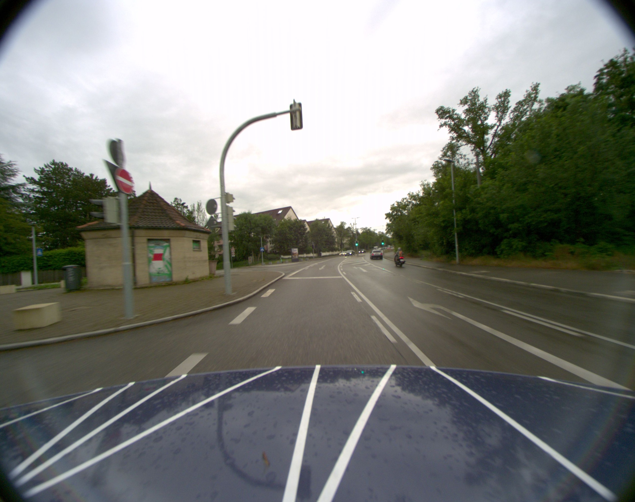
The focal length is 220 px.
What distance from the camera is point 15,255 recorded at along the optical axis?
22.4 meters

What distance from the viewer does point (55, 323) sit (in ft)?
17.0

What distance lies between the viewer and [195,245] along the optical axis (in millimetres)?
11669

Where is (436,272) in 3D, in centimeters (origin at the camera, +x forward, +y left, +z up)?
(1463, -772, -127)

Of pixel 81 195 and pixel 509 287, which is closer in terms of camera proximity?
pixel 509 287

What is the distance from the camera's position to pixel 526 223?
12.7m

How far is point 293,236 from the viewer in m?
48.5

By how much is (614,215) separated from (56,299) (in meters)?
28.0

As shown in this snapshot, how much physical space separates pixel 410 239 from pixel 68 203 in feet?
166

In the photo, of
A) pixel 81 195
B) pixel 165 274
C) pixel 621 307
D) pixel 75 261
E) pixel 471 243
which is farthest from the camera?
pixel 81 195

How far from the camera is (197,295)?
8.30 m

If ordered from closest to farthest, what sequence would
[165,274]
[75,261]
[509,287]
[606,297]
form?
[606,297]
[509,287]
[165,274]
[75,261]

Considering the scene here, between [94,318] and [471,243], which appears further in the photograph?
[471,243]

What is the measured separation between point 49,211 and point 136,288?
3594 cm

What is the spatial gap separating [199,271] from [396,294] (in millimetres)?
9748

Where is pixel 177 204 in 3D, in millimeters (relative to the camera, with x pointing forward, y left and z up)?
(36547, 23102, 8033)

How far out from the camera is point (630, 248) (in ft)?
38.2

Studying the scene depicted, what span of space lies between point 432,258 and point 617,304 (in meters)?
19.3

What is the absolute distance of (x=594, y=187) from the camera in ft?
34.7

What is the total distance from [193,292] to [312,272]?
9.07 m

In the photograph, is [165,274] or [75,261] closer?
[165,274]

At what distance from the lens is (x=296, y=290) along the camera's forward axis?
31.3 ft

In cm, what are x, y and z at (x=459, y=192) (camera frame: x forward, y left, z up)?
(1638, -1033, 449)
